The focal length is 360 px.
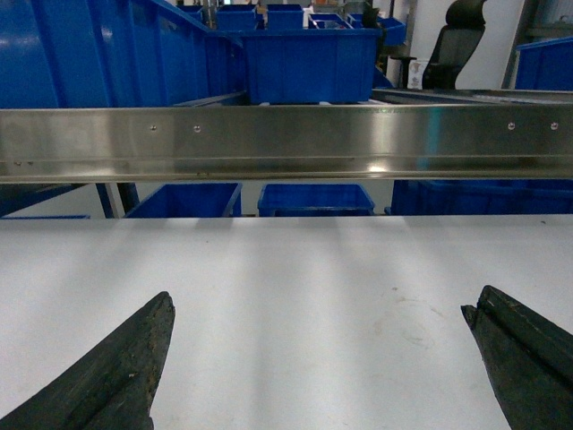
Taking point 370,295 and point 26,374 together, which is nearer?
point 26,374

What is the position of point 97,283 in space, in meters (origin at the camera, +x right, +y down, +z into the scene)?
(-0.241, 0.071, 0.442)

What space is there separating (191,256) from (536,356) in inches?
17.77

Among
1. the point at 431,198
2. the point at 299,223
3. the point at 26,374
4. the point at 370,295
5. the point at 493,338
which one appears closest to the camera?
the point at 493,338

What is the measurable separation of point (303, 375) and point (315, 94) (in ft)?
2.526

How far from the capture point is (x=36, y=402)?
6.4 centimetres

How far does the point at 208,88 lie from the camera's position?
0.854 m

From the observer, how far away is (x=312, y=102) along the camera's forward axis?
0.942 metres

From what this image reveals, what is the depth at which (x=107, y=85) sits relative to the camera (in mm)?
456

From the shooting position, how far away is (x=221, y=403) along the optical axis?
11.90 inches

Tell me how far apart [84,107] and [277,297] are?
0.348 m

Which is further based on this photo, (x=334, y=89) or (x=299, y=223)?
(x=334, y=89)

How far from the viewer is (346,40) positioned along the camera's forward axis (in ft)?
2.870

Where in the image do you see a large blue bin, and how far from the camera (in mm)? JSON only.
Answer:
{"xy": [90, 54], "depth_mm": 441}

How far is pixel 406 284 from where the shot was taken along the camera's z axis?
0.437 m

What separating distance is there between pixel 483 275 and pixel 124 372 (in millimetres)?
464

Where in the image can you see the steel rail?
(287, 138)

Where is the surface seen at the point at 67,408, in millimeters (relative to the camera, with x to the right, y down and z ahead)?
(-39, 31, 62)

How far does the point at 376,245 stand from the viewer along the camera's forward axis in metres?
0.511
